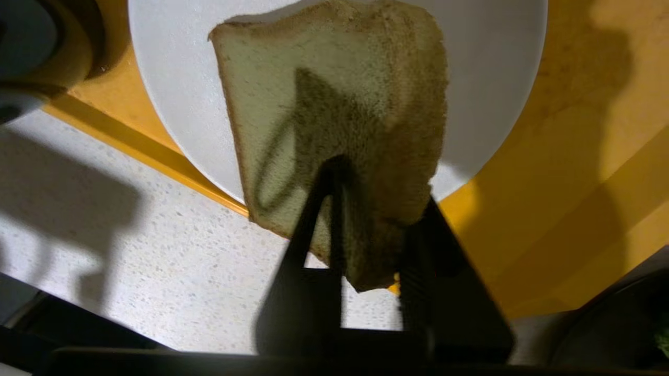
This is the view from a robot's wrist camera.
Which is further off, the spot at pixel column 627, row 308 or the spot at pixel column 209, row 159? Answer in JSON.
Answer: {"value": "spot at pixel column 627, row 308"}
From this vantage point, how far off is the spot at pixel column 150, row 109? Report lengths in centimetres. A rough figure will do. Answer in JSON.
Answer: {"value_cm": 21}
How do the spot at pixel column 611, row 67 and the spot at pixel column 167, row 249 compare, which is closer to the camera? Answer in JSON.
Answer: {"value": "spot at pixel column 611, row 67"}
